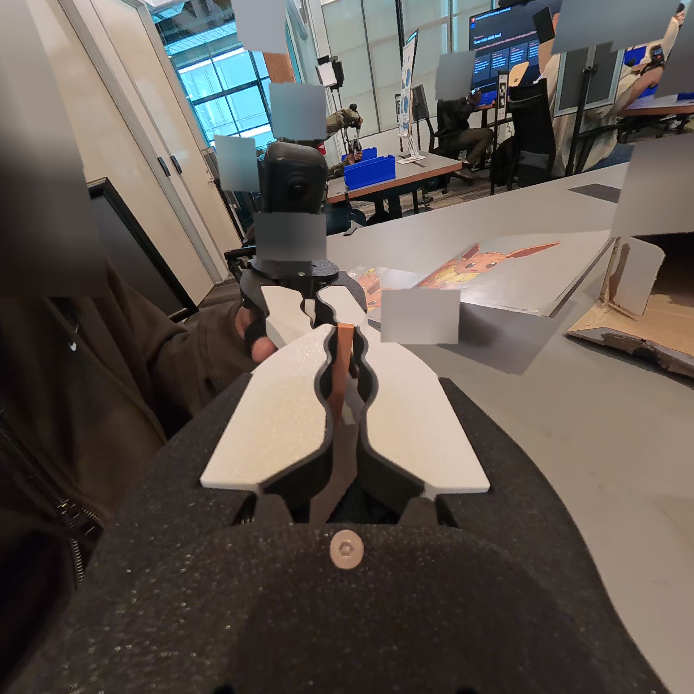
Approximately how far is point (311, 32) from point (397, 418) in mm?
6674

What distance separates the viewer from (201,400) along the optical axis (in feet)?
1.004

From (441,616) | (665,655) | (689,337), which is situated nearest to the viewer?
(441,616)

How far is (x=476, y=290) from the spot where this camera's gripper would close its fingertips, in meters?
0.149

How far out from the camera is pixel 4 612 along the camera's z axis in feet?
0.614

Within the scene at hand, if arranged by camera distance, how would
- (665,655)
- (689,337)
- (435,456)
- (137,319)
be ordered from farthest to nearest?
1. (137,319)
2. (689,337)
3. (665,655)
4. (435,456)

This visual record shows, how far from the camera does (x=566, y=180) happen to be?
615mm

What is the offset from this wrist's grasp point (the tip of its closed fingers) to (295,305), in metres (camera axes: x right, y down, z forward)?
(-0.035, -0.019, 0.054)

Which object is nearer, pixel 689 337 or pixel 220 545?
pixel 220 545

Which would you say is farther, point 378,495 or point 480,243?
point 480,243

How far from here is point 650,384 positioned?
21.2cm

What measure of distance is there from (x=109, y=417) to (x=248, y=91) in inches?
239.84

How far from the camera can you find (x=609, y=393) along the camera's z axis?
213 millimetres

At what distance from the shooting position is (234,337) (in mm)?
305

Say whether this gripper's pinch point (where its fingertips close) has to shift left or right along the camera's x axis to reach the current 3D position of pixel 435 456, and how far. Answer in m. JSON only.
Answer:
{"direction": "right", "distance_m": 0.022}

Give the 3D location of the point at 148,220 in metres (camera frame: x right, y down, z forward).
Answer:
(-1.632, -1.036, 2.388)

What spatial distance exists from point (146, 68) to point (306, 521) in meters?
4.220

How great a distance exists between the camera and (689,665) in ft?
0.375

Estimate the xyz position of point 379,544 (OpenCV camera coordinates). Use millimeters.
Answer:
(6, 34, 51)

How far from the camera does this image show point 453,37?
4.474 metres

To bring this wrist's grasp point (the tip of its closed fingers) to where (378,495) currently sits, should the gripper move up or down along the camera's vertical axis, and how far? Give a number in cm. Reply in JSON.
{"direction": "down", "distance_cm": 4.7}

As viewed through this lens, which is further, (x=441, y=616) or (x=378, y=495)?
(x=378, y=495)

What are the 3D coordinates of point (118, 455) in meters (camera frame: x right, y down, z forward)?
(-0.199, 0.095, 0.254)

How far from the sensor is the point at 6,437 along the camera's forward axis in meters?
0.204

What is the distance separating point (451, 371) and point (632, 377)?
5.06 inches

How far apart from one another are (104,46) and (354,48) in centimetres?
433.4
